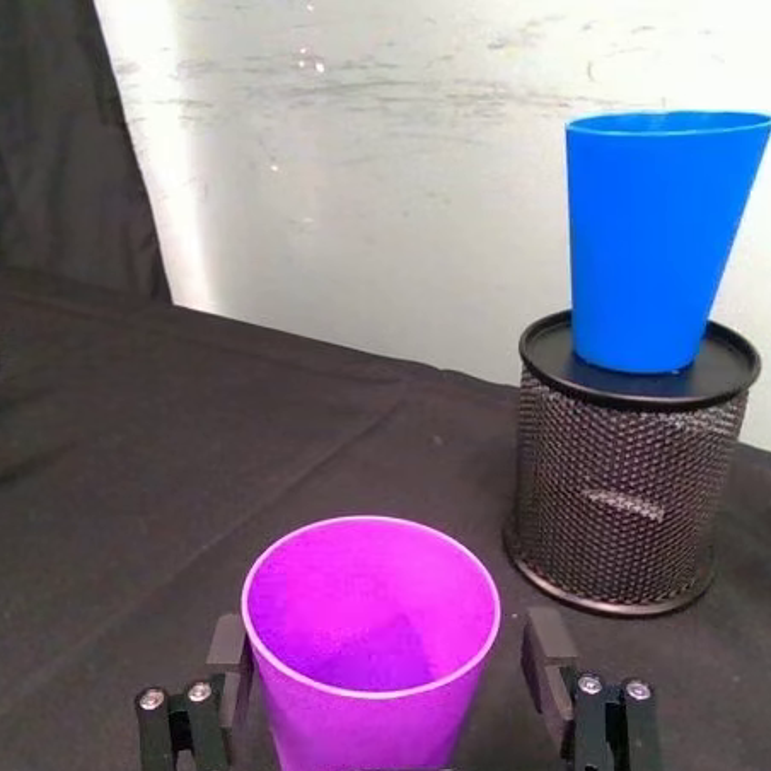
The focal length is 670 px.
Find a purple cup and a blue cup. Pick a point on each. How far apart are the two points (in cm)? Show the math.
Purple cup: at (369, 613), depth ≈ 16.7 cm
Blue cup: at (660, 183), depth ≈ 20.4 cm
Offset across the image ≈ 15.0 cm
Depth offset = 20.4 - 16.7 = 3.7 cm
Distance = sqrt(offset across the image^2 + depth offset^2) = sqrt(15.0^2 + 3.7^2) = 15.4 cm
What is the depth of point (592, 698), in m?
0.132
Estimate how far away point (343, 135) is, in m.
0.782
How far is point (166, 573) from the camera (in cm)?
30.5
